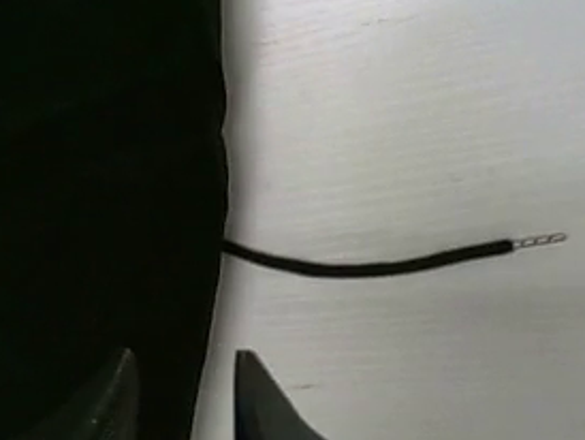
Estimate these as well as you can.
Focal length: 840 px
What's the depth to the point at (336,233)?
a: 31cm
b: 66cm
a
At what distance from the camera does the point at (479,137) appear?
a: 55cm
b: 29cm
b
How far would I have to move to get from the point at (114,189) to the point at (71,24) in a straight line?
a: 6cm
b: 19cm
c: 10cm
a
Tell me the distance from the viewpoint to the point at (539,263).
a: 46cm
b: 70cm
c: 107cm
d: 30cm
d
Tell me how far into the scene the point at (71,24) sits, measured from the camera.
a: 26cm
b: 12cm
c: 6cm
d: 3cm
a
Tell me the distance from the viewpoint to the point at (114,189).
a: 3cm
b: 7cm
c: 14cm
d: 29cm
d
